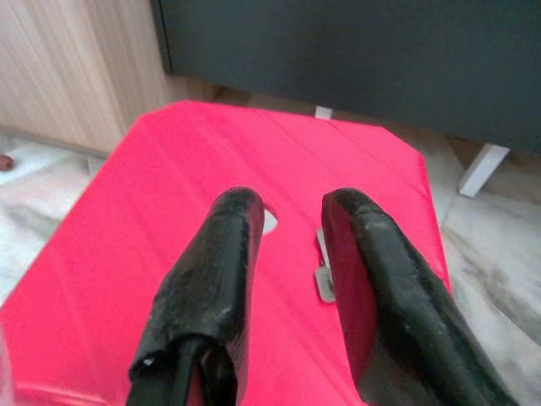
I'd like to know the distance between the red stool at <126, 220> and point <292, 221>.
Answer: The distance separating the red stool at <126, 220> and point <292, 221> is roughly 0.113 metres.
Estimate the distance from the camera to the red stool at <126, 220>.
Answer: The red stool at <126, 220> has a depth from the camera of 0.231 metres.
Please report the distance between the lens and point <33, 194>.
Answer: From the lens, point <33, 194> is about 0.811 metres away.
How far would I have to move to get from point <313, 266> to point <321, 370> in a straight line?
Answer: A string stretched from point <313, 266> to point <321, 370> would measure 0.060 metres.
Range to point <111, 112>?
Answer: From the lens, point <111, 112> is about 0.674 metres away.
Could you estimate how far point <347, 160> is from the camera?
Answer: Along the camera's viewing axis, point <347, 160> is 0.279 metres out.
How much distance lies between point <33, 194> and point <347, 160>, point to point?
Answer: The actual distance between point <33, 194> and point <347, 160> is close to 0.818 metres.
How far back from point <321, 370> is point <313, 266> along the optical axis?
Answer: Seen from the camera, point <313, 266> lies further off than point <321, 370> by about 0.038 metres.
